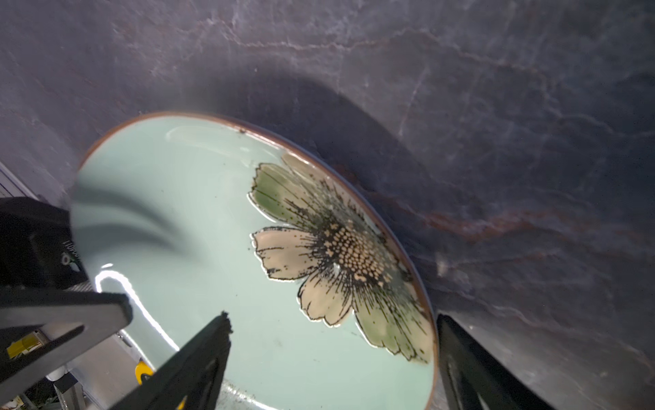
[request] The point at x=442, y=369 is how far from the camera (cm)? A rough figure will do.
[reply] 9cm
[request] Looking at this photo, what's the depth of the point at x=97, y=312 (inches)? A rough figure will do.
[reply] 4in
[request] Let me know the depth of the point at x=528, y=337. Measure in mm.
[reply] 92mm
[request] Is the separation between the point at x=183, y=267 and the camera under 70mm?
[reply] nope
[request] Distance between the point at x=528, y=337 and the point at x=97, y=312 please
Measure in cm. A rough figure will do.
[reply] 18cm
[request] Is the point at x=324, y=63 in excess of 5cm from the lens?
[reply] yep
